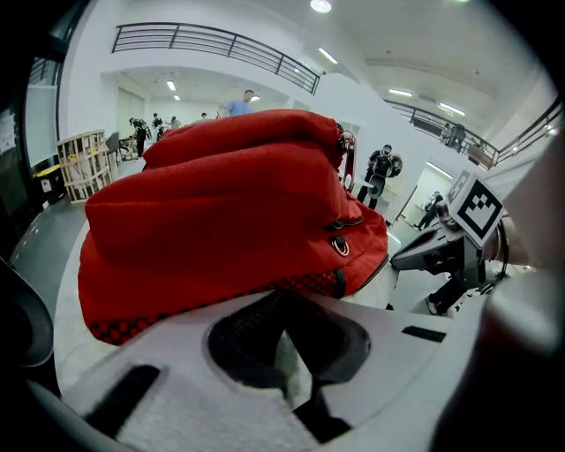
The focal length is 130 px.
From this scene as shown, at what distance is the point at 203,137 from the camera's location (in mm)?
69

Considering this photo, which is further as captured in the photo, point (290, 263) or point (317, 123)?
point (290, 263)

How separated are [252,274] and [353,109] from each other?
4255 millimetres

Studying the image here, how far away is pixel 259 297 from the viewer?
0.294 feet

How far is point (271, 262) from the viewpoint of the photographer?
0.102 m

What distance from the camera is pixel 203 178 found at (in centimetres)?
6.4

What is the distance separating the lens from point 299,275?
0.353 feet

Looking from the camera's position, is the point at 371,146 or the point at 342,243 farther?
the point at 371,146

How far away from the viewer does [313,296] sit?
0.296 ft

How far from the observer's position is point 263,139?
7.6 cm

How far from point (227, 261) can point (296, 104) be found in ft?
16.534

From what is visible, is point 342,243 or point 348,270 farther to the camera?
point 342,243

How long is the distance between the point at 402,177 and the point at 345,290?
11.609ft

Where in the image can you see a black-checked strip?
[122, 330]

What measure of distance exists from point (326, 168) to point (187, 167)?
3.41 inches

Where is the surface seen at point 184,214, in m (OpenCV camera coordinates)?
(-0.056, -0.006, 0.065)

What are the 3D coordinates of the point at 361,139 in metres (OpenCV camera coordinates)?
(1.898, -2.102, 2.624)

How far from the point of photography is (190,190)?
6.4 centimetres
